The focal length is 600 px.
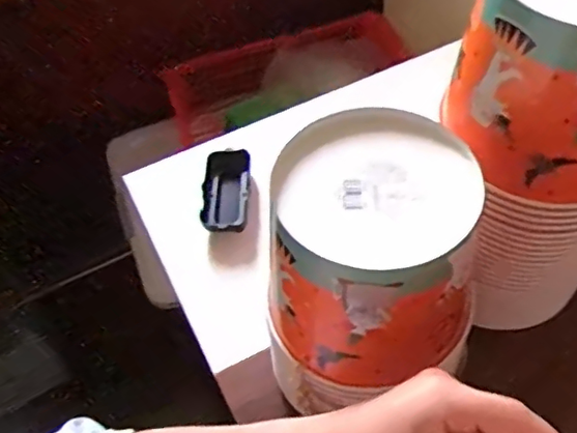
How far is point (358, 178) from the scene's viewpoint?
0.389m

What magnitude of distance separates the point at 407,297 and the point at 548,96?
149mm

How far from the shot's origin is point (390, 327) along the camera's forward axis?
373 millimetres

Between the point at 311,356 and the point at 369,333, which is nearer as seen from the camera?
the point at 369,333

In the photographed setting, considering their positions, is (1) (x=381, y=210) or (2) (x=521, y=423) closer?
(2) (x=521, y=423)

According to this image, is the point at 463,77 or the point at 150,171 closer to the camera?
the point at 463,77

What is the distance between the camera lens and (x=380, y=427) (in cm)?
29.1

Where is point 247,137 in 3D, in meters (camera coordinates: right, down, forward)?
(-0.051, -0.097, 0.737)

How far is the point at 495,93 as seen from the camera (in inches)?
15.32

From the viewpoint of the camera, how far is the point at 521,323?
0.565 metres

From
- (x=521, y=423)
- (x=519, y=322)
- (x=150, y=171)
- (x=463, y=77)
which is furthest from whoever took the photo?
(x=150, y=171)

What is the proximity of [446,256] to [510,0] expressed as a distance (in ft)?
0.515

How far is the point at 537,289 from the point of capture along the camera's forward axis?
527 mm

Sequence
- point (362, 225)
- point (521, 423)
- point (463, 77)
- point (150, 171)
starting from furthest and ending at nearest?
point (150, 171) > point (463, 77) > point (362, 225) > point (521, 423)

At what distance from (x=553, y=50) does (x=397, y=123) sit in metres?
0.105

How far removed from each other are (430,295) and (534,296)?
222 mm

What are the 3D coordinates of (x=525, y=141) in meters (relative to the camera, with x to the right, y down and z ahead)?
(0.156, -0.049, 0.393)

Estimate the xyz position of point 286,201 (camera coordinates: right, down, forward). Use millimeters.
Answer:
(-1, -9, 377)

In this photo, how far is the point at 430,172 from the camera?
38.1 centimetres

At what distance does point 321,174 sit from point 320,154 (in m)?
0.016

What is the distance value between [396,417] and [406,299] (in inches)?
3.28

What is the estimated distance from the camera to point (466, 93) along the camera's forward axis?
422 millimetres

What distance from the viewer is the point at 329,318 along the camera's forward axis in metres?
0.378
